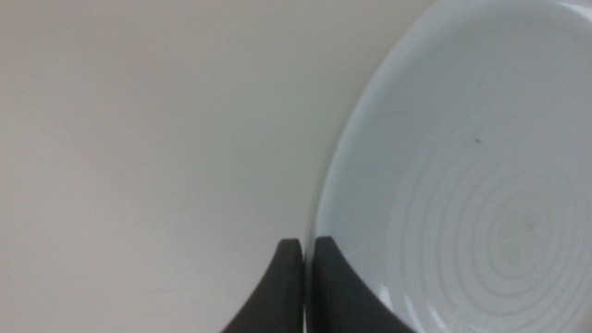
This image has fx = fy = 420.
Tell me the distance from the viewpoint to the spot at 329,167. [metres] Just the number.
0.177
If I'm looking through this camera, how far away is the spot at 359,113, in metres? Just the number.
0.157
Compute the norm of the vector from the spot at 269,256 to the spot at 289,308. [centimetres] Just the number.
11.0
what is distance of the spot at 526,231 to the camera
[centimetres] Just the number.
13.9
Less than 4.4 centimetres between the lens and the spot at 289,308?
no
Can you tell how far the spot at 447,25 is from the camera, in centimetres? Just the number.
12.0
